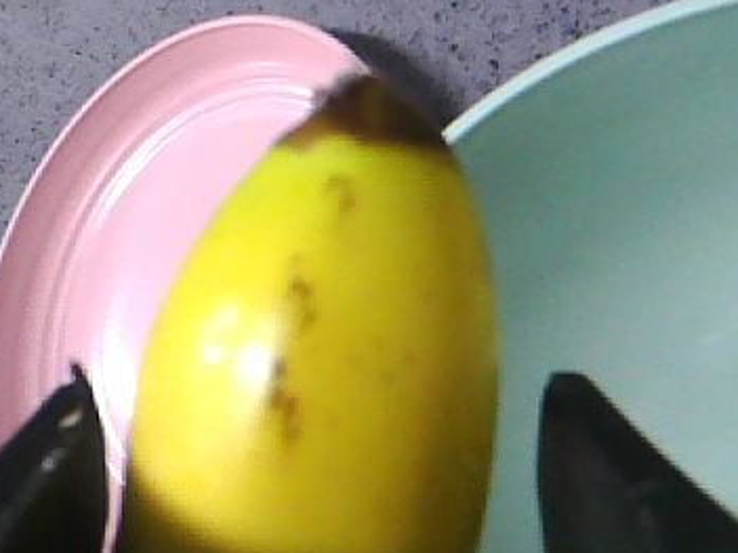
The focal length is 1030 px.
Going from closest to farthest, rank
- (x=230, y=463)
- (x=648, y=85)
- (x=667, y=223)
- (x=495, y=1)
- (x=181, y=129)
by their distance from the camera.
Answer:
(x=230, y=463) < (x=648, y=85) < (x=667, y=223) < (x=495, y=1) < (x=181, y=129)

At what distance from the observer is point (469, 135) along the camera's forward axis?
0.20 meters

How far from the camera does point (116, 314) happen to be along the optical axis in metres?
0.38

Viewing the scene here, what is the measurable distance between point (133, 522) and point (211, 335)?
0.065 ft

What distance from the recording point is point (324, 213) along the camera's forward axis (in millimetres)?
97

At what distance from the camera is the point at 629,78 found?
18.9 centimetres

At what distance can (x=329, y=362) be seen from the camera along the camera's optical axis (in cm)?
9.3

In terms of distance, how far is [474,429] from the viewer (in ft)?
0.33

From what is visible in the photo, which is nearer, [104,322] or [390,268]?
[390,268]

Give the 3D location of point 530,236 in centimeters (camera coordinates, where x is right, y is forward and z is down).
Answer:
(3.4, 22.0, -0.9)

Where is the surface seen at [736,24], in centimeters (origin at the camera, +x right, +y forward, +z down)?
(6.2, 17.4, -4.3)

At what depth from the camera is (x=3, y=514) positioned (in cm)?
8.6

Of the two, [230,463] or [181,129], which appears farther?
[181,129]

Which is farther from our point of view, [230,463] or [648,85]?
[648,85]

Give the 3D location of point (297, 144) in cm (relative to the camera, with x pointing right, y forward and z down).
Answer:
(-0.7, 10.4, -1.3)

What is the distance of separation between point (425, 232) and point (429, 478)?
0.074ft

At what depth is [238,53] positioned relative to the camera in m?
0.35

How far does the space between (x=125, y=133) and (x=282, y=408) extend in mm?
314

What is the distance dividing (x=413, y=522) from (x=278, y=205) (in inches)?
1.24

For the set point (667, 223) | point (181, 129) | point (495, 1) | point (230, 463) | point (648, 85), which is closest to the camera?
point (230, 463)

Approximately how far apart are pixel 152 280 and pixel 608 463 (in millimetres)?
293

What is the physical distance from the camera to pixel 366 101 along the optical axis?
105 millimetres

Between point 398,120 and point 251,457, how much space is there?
3.6 cm
